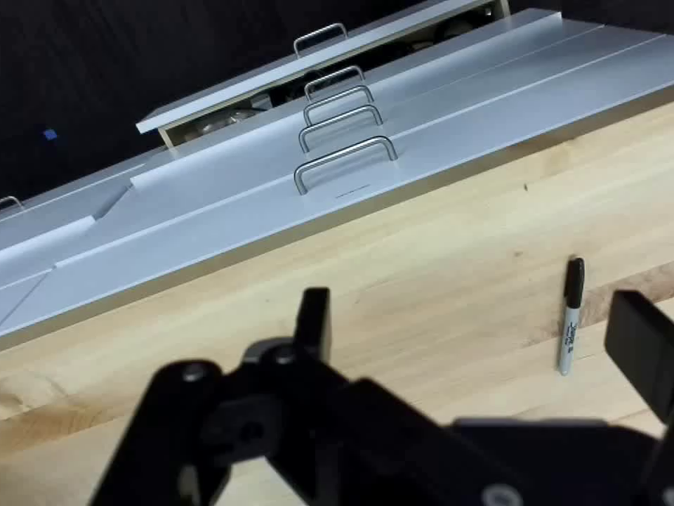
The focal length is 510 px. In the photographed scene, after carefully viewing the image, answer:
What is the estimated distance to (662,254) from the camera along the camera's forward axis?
0.457m

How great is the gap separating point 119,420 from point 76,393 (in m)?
0.049

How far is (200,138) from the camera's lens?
1052 mm

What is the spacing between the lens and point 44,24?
1.169 metres

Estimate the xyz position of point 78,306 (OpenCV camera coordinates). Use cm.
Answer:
(-24.1, 5.0, 50.1)

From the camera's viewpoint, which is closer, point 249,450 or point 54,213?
point 249,450

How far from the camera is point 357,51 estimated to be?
38.92 inches

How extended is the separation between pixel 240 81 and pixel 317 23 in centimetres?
27.8

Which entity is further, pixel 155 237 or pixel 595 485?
pixel 155 237

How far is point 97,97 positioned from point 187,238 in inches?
34.38

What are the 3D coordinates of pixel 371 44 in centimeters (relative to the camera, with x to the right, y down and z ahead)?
(6.7, -39.9, 98.4)

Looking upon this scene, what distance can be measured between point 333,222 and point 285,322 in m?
0.107

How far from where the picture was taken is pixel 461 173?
42.7 centimetres

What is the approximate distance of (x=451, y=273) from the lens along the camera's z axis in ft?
1.508

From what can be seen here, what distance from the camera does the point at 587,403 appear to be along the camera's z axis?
0.541m

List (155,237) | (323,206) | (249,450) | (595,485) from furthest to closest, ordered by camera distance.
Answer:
(155,237)
(323,206)
(249,450)
(595,485)

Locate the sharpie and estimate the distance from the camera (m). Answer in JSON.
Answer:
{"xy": [570, 316], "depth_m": 0.473}

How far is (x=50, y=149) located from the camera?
1295 millimetres
